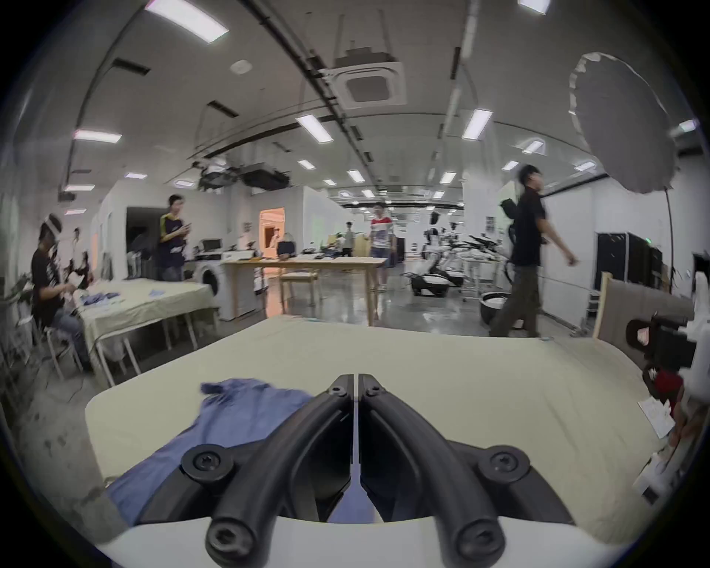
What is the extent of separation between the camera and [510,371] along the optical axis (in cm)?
58.1

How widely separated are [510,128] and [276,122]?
693.8 cm

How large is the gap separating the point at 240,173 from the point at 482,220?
24.385 feet

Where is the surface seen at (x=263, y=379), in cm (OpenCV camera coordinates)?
(-29.3, 30.4, 58.9)

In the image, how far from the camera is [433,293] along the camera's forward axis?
3681 millimetres

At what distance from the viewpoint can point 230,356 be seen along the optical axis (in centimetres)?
70.9

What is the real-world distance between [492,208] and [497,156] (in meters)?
1.64

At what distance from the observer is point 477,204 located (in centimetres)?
498.3

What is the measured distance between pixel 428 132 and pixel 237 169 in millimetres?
6394

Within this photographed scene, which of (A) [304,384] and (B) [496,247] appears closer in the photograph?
(A) [304,384]

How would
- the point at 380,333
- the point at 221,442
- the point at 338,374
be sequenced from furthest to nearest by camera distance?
the point at 380,333 → the point at 338,374 → the point at 221,442

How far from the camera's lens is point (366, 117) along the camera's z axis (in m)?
5.07

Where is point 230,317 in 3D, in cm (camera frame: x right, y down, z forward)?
(-151.2, 40.3, 225.5)

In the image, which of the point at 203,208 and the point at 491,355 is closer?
the point at 491,355

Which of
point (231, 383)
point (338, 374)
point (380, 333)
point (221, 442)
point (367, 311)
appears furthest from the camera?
point (367, 311)

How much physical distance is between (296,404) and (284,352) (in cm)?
33.1

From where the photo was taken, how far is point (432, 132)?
5.31 meters

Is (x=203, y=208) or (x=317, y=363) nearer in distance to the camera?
(x=317, y=363)

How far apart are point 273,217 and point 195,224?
2815mm

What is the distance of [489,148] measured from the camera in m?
4.43

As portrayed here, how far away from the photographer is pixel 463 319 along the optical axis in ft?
8.28

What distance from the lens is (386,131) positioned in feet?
18.42

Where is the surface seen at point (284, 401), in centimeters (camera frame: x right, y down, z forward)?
(-19.2, 31.8, 49.5)
